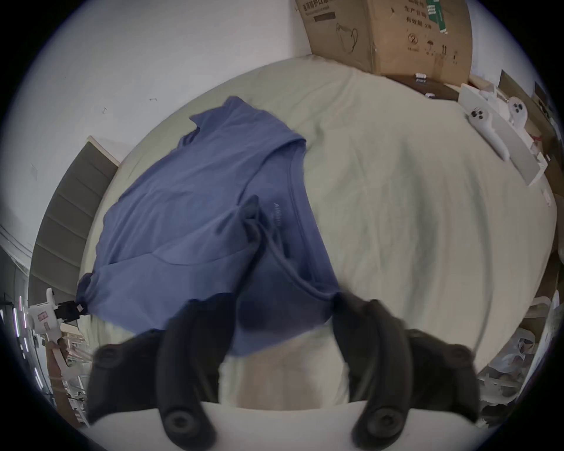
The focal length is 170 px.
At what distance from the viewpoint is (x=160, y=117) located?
702mm

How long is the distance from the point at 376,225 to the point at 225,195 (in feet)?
0.569

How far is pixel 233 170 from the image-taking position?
21.5cm

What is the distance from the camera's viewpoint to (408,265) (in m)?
0.110

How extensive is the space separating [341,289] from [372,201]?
0.087 meters

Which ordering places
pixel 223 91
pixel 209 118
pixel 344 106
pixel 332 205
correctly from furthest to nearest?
pixel 223 91 > pixel 209 118 > pixel 344 106 > pixel 332 205

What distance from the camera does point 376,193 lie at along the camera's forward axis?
146 millimetres

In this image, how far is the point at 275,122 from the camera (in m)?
0.242

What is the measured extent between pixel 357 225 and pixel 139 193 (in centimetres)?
46.3

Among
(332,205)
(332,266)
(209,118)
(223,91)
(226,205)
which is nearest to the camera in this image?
(332,266)

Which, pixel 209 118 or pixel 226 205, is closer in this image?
pixel 226 205

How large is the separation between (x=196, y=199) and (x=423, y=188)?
11.12 inches

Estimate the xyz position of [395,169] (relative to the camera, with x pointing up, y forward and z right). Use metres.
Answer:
(0.062, 0.151, 0.126)

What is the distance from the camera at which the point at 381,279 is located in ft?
0.371

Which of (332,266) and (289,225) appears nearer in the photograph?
(332,266)

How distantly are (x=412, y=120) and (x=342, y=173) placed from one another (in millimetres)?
184

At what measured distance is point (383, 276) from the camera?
114mm

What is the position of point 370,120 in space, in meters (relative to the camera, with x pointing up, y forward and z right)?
(0.160, 0.196, 0.134)

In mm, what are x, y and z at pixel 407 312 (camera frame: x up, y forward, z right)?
(-68, 94, 98)

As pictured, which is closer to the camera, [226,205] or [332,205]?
[332,205]

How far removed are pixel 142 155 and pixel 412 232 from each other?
2.783 ft

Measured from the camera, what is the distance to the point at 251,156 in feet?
0.702

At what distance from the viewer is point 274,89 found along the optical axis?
338 millimetres
